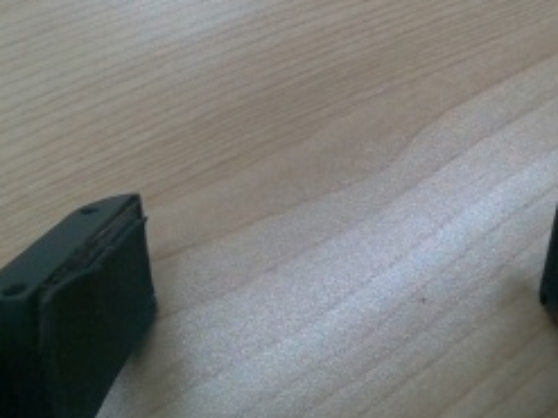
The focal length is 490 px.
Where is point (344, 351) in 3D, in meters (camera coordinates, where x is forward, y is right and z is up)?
(0.098, 0.013, -0.029)

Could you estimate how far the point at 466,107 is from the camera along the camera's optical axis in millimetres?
125

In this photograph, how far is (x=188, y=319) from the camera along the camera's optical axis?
0.337ft

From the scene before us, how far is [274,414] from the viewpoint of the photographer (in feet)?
0.305

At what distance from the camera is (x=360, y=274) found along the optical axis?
0.346 ft

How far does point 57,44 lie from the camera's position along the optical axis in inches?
5.51

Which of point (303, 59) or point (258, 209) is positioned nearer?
point (258, 209)

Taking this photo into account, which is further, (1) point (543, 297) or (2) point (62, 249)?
(1) point (543, 297)

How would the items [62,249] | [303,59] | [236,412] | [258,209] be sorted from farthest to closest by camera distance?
[303,59] > [258,209] > [236,412] > [62,249]

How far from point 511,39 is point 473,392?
0.321ft

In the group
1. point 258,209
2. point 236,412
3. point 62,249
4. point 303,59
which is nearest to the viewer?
point 62,249

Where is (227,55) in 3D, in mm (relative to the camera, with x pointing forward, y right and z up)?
(136, -14, 41)

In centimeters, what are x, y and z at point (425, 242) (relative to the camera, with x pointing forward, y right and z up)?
(10.8, 3.3, -0.8)

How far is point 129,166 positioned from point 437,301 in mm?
78

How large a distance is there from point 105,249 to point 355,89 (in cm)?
7.9

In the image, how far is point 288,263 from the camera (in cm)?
10.7

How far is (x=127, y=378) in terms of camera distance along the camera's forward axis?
0.098 m

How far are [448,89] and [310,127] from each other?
3.9 centimetres

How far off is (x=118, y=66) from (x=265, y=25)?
0.136 ft

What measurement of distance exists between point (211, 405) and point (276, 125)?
0.221 ft

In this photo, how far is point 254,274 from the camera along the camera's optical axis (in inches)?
4.19

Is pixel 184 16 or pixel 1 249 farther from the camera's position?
pixel 184 16

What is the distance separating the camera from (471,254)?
10.6cm
